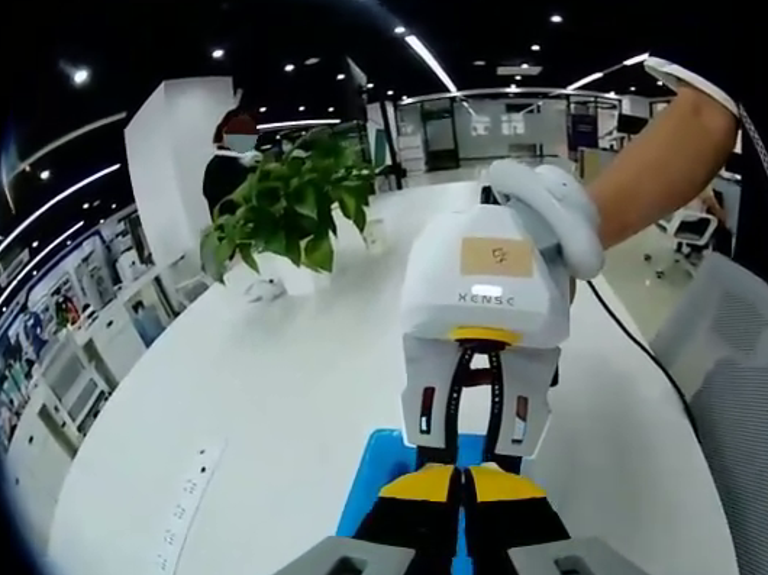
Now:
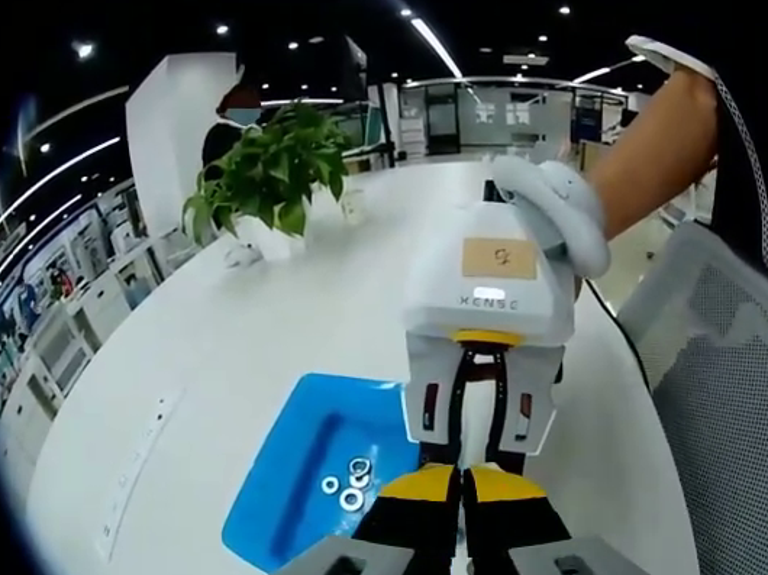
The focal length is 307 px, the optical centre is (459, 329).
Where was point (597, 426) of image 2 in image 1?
[643, 452]
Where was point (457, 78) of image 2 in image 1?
[452, 93]
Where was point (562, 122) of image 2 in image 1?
[559, 130]
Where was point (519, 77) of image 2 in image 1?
[513, 88]
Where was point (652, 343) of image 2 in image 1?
[683, 370]
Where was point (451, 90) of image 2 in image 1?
[447, 105]
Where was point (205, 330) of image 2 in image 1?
[236, 373]
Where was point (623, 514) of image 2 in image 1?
[671, 525]
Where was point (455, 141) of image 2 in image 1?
[454, 155]
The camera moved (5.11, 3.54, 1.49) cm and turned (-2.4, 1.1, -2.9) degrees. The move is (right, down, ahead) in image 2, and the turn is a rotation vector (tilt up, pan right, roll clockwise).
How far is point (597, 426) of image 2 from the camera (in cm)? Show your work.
Match in image 1: (643, 452)
Lens distortion: too large to triangulate
Depth ≈ 24.5 cm
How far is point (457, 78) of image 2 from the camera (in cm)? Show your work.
Match in image 1: (452, 93)
Lens distortion: too large to triangulate
Depth ≈ 455.7 cm
